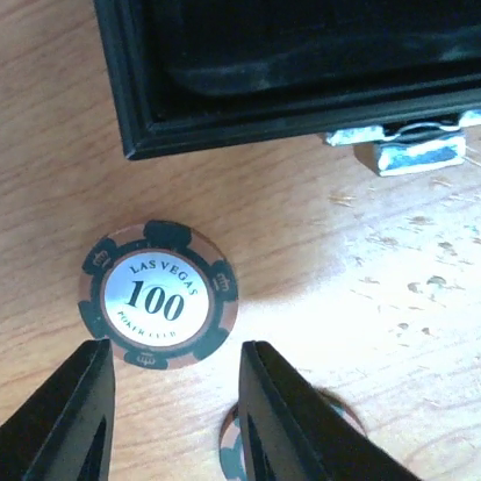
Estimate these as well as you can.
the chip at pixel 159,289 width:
39 millimetres
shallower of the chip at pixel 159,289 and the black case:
The black case
